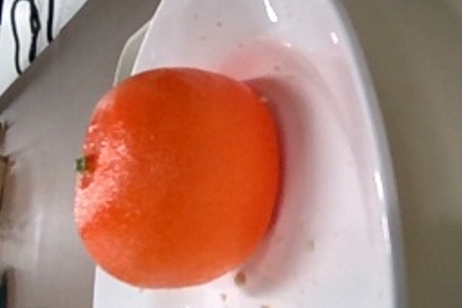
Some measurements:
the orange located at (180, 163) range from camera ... 0.20 m
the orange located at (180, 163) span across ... 0.06 m
